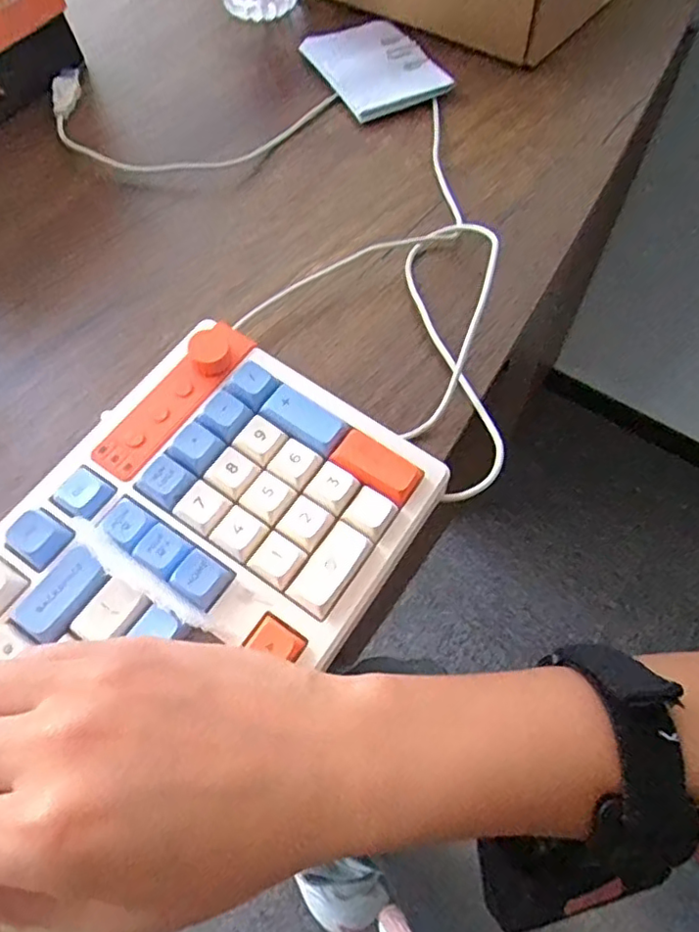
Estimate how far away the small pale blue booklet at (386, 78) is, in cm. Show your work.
Edge pixels: (299, 47), (453, 85)
True span ≈ 11.5 cm
Span in pixels = √((453 - 299)² + (85 - 47)²) = 159 px
Focal length ≈ 610 px
Distance = focal length · true span / span in pixels = 610 · 11.5 / 159 = 44.1 cm
